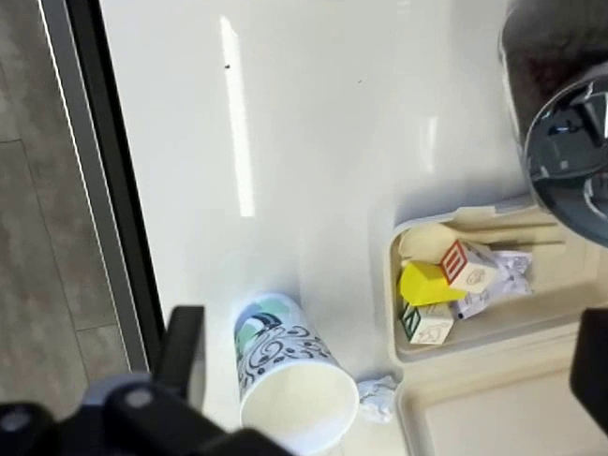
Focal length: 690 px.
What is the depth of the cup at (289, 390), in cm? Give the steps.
Actual span ≈ 12.2 cm
Endpoints: (237, 320), (331, 447)
Span in the image = √((331 − 237)² + (447 − 320)²) = 158 px
Depth = focal length × actual span / span in the image = 690 × 12.2 / 158 = 53.3 cm
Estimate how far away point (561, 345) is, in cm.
62.2
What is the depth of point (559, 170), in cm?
41.0
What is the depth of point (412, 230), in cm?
54.7
